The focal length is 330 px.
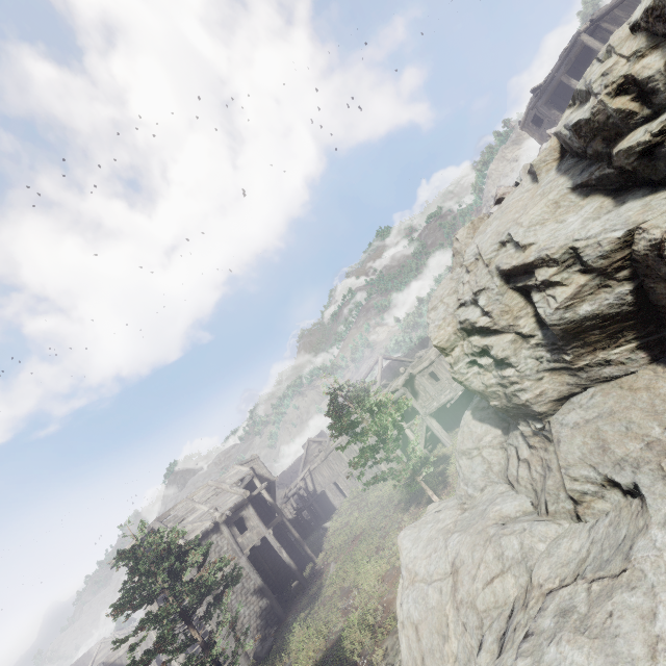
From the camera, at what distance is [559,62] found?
23.8 m

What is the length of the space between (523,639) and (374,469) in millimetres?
29937

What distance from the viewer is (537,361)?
6508mm

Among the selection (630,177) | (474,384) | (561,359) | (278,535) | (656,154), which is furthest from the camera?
(278,535)

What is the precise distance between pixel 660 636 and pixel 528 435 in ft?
14.7

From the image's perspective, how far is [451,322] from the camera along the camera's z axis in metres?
8.62

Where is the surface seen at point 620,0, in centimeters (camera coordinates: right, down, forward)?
(1842, -2128, 2131)

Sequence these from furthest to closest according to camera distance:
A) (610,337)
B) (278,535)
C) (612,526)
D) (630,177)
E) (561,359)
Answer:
1. (278,535)
2. (561,359)
3. (610,337)
4. (612,526)
5. (630,177)

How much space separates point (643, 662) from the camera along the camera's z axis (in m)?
3.20

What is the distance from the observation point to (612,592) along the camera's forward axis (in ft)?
12.9

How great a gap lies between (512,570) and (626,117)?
722cm

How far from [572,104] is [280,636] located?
25303mm

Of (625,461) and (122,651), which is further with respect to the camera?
(122,651)

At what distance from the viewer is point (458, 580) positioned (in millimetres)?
7129

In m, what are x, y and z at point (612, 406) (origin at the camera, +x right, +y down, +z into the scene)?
(4.65, 1.22, 5.55)

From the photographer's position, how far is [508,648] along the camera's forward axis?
496 centimetres

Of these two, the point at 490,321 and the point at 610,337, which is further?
the point at 490,321

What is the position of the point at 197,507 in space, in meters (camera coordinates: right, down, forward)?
(-10.21, 13.11, 25.05)

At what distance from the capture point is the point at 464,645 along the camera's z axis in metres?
6.31

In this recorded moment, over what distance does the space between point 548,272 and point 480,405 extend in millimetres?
6197

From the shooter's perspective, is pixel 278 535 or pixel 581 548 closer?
pixel 581 548

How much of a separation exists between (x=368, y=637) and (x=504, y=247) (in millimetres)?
12617

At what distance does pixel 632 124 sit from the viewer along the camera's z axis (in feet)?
13.3
